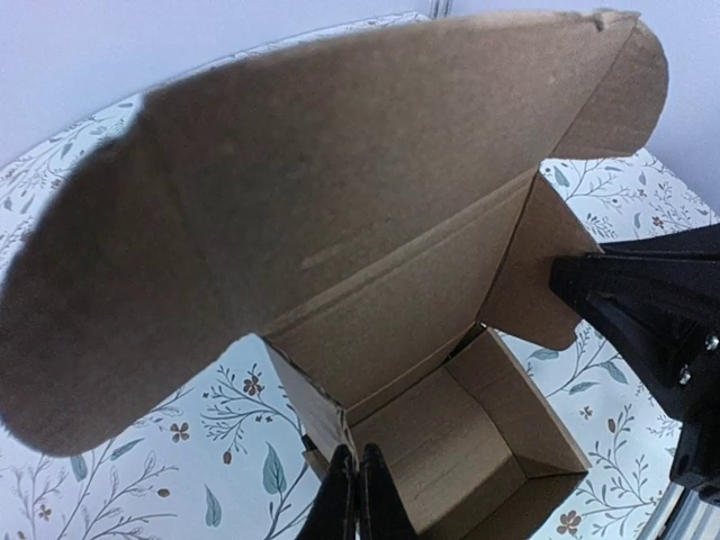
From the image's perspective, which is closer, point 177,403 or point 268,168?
point 268,168

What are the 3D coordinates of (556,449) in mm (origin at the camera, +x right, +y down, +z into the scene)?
(108, 100, 172)

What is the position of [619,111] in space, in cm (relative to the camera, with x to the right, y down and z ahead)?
(7.7, -4.5, 8.9)

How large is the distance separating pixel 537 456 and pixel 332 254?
0.194 meters

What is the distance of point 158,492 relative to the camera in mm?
189

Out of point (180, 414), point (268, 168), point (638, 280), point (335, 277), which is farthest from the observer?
point (180, 414)

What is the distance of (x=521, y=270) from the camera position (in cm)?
14.4

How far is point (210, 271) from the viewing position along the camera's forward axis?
0.176 feet

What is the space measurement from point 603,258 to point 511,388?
106mm

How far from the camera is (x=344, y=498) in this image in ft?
0.216

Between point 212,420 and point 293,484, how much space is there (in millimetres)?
65

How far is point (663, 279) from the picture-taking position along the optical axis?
90 millimetres

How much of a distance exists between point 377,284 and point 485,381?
14.8cm

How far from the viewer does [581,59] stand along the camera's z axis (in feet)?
0.218

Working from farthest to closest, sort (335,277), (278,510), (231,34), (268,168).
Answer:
(231,34)
(278,510)
(335,277)
(268,168)

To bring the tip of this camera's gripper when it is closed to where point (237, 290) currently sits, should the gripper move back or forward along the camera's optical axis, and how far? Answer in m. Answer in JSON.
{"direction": "back", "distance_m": 0.032}

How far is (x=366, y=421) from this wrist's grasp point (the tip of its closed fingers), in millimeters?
132

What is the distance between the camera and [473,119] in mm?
63

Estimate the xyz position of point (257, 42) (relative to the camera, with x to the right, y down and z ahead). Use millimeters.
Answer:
(-152, -339, 505)

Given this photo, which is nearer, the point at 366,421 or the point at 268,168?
the point at 268,168

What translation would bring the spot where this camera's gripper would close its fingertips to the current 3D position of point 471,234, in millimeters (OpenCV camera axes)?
(32, -61, 13)

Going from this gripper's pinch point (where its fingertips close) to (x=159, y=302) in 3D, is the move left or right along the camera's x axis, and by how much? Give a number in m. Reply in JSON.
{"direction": "left", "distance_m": 0.029}

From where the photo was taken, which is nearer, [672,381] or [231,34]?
[672,381]

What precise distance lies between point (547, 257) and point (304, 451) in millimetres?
159

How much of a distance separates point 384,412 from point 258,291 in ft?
0.591

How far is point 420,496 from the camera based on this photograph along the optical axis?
195 millimetres

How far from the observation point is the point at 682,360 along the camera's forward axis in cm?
9.6
